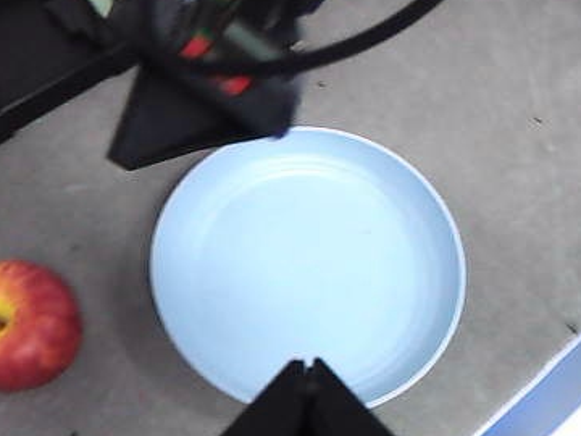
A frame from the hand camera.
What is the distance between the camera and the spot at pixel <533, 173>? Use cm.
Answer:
52.6
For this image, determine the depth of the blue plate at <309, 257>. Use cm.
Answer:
48.4
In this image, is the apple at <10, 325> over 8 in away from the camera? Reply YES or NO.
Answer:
YES.
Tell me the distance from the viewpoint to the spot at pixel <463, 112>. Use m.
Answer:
0.548
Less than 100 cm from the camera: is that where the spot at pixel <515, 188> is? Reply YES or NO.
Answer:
YES.
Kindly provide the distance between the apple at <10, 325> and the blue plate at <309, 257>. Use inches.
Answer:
7.4
